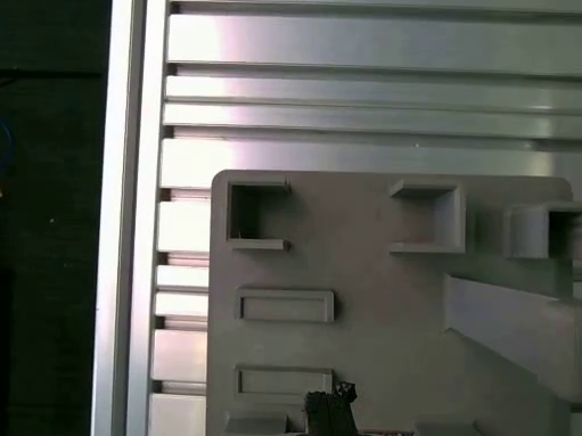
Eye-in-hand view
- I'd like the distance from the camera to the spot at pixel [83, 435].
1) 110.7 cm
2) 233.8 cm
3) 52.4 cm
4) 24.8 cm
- 1) 110.7 cm
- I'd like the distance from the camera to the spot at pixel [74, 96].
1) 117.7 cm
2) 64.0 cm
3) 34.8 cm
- 1) 117.7 cm
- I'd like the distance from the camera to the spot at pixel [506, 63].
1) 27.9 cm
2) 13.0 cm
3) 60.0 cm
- 1) 27.9 cm
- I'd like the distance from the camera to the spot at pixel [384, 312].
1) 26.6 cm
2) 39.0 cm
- 1) 26.6 cm
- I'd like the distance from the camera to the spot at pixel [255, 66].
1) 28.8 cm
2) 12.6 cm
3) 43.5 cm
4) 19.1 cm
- 1) 28.8 cm
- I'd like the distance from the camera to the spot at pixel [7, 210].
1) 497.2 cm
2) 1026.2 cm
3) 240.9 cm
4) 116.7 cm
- 4) 116.7 cm
